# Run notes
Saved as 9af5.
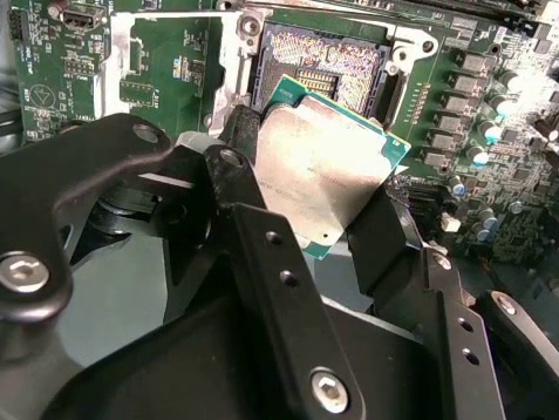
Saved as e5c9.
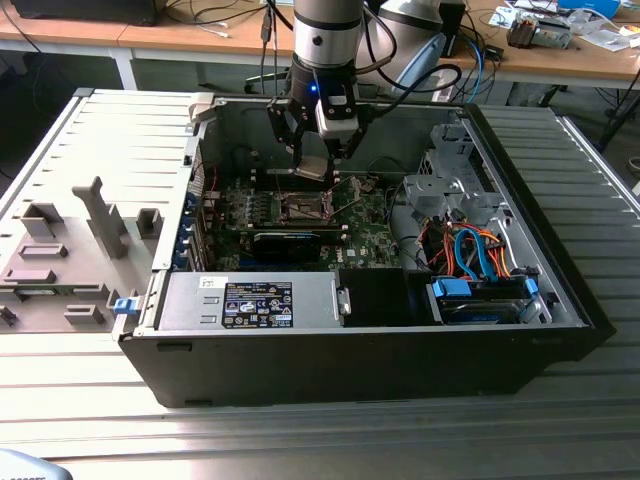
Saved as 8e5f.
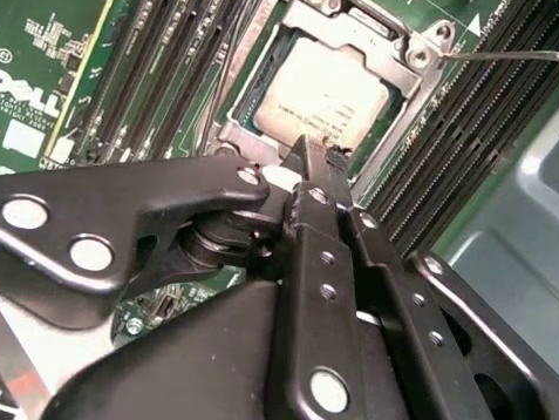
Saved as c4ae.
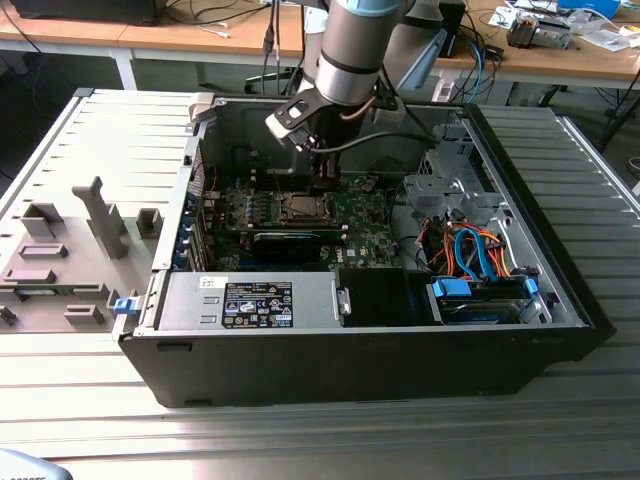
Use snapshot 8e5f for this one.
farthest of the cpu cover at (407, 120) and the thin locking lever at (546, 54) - the cpu cover
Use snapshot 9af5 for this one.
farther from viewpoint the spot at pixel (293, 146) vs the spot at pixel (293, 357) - the spot at pixel (293, 146)
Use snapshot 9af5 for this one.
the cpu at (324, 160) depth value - 13.5 cm
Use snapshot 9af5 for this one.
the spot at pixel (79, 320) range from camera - 20.0 cm
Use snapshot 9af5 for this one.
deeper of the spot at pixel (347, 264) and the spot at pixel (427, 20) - the spot at pixel (347, 264)
